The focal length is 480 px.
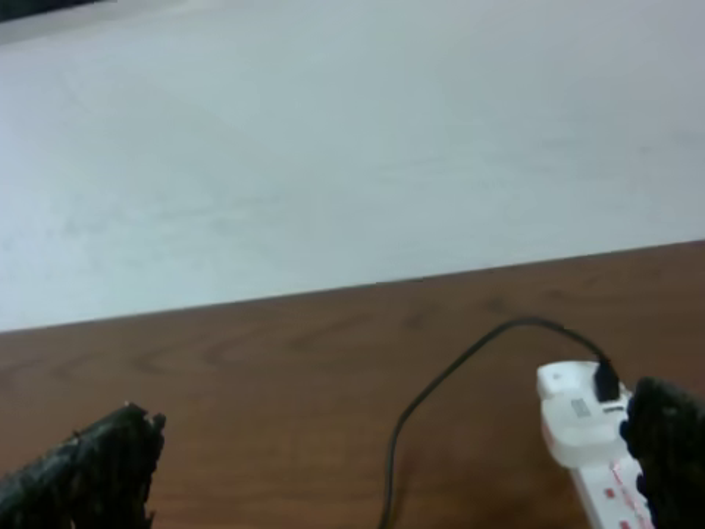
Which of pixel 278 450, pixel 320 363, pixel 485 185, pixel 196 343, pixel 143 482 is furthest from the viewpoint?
pixel 196 343

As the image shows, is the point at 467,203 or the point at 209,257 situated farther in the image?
the point at 209,257

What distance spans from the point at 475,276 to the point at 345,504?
333 millimetres

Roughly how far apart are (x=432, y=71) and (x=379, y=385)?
0.331 meters

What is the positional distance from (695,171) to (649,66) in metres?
0.141

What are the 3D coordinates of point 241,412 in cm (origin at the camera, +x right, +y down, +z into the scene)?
(-11.0, 14.8, 48.2)

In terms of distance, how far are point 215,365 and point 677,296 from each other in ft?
1.707

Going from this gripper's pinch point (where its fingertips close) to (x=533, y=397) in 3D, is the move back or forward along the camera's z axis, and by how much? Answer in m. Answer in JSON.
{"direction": "forward", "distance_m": 0.329}

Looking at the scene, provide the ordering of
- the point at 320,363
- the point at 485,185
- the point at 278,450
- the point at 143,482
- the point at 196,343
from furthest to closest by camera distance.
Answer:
the point at 196,343 > the point at 485,185 > the point at 320,363 > the point at 278,450 > the point at 143,482

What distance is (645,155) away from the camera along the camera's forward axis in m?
0.527

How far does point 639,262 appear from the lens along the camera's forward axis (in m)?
0.567

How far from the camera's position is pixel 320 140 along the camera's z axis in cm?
54.4

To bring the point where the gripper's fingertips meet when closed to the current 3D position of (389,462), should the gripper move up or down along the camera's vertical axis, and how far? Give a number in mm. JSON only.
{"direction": "down", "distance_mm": 129}

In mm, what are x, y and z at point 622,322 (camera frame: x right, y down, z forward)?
(281, 60, 483)

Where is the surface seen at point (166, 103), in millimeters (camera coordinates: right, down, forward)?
(-205, -178, 534)

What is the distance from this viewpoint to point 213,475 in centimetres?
42.1

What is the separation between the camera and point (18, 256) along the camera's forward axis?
2.122 feet

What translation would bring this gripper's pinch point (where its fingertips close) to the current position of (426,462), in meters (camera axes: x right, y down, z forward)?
(0.058, 0.128, 0.294)

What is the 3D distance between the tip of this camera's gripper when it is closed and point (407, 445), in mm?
338

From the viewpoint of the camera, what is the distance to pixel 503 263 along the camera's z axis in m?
0.609

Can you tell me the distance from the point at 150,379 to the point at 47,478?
52.6 cm

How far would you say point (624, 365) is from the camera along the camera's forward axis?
0.434 meters

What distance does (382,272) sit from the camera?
2.052 feet

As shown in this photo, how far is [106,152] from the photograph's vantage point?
565 mm

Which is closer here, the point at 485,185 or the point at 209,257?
the point at 485,185

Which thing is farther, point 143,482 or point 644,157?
point 644,157

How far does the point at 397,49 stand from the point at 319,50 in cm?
8.1
